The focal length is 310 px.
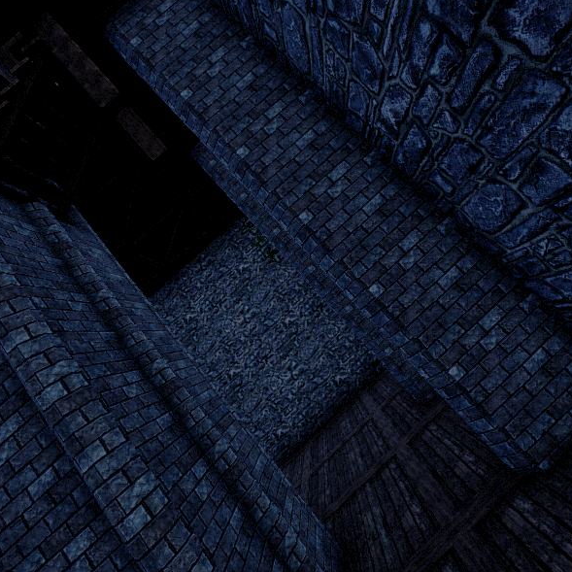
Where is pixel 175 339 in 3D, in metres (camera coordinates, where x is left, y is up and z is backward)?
(2.24, -1.08, -6.36)

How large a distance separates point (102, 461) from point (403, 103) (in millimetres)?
5005

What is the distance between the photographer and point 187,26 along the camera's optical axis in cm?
537

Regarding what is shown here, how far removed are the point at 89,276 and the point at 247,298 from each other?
10120 mm

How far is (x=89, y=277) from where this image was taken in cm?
507

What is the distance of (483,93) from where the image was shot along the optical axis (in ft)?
8.88

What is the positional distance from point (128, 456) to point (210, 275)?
41.3ft

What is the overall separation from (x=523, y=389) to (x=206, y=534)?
4.18 meters

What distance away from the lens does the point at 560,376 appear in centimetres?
402

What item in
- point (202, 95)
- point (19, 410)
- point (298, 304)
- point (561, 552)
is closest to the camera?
point (561, 552)

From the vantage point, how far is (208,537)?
10.9 feet

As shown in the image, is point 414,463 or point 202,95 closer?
point 202,95

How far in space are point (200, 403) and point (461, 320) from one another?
426cm

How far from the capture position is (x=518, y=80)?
2400 mm

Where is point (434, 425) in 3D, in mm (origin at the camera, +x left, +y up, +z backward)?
(-3206, -3008, -6749)

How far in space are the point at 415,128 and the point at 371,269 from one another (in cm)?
186

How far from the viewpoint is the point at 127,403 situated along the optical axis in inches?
150

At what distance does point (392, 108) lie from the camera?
3753 mm

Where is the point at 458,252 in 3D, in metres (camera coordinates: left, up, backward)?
(-2.45, 0.49, -4.37)

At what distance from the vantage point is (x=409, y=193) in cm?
455

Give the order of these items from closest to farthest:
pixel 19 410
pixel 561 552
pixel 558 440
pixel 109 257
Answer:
pixel 561 552, pixel 19 410, pixel 558 440, pixel 109 257

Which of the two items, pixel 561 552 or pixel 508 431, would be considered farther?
pixel 508 431

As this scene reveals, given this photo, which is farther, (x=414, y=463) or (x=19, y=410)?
(x=414, y=463)
